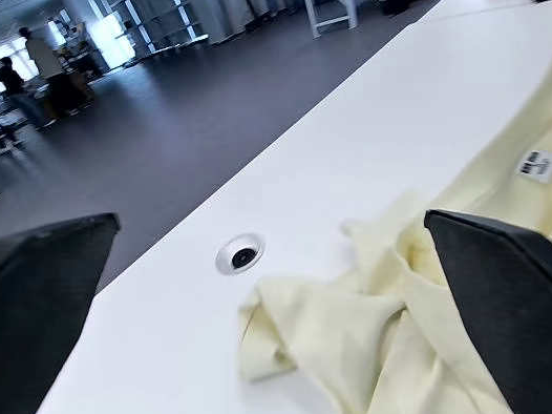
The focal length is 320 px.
Behind the spot at (x=252, y=359), at a greater camera distance, sits the spot at (x=203, y=291), by 4.3 inches.
Behind the spot at (x=32, y=232), at a greater camera distance, sits the spot at (x=247, y=240), by 14.5 inches.
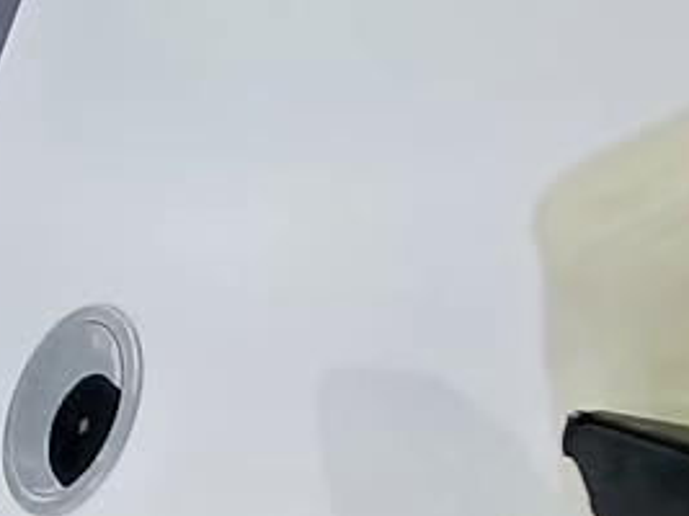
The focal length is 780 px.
Behind the spot at (x=396, y=119), at a greater camera distance, sits the spot at (x=117, y=171), by 3.7 inches.
Behind the spot at (x=295, y=463), at a greater camera distance, sits the spot at (x=81, y=181), by 5.7 inches.
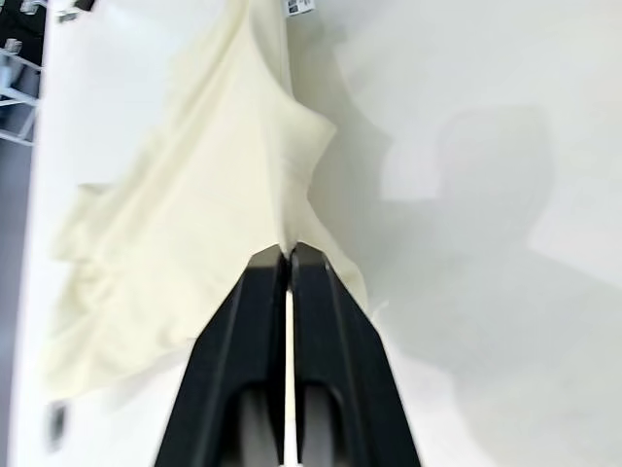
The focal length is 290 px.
Behind the spot at (x=265, y=324), at a greater camera distance, sits the spot at (x=475, y=434), by 2.1 inches.
Behind the spot at (x=341, y=301), at a greater camera distance, sits the spot at (x=82, y=345), by 7.9 inches.
